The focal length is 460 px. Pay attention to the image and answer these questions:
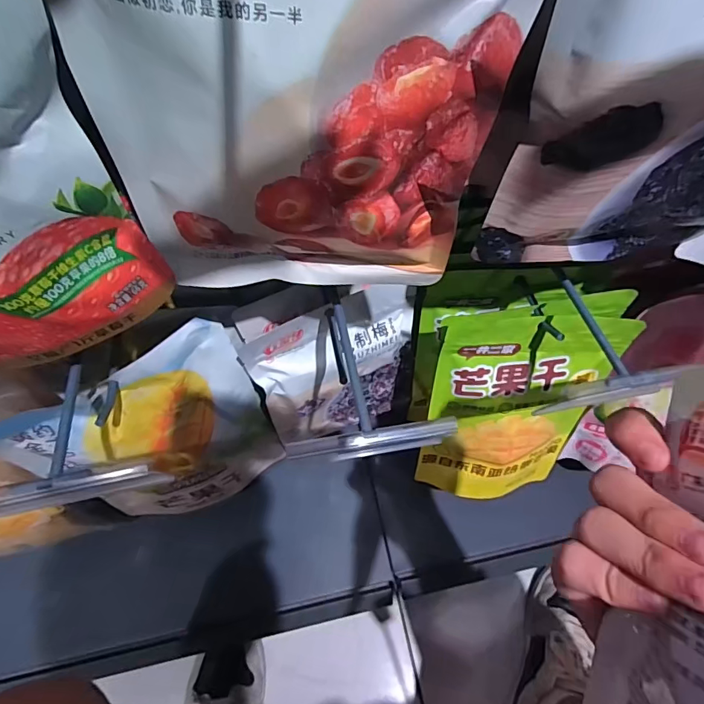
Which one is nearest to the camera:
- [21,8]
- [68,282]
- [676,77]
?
[21,8]

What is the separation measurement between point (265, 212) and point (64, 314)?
4.23 inches

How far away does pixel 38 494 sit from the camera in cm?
23.8

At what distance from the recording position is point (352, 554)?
0.55m

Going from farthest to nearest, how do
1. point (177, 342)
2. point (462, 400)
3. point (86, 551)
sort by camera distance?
point (86, 551) → point (462, 400) → point (177, 342)

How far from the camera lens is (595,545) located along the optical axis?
179mm

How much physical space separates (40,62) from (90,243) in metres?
0.08

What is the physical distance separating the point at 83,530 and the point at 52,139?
18.40 inches

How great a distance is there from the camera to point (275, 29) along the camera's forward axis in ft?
0.48

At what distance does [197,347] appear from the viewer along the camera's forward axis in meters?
0.36

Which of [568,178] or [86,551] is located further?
[86,551]

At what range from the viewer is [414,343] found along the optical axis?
17.74 inches

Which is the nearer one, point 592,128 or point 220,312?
point 592,128

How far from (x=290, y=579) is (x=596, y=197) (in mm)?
503

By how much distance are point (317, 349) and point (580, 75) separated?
0.27m

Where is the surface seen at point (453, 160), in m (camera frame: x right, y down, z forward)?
(0.042, -0.080, 0.191)

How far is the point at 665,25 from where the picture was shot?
161mm

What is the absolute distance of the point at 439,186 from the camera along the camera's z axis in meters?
0.20

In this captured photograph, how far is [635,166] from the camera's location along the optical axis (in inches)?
8.18

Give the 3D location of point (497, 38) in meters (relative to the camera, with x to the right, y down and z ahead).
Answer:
(0.049, -0.105, 0.154)

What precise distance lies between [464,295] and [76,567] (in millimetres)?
519

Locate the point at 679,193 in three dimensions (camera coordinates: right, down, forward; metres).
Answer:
(0.164, -0.080, 0.229)
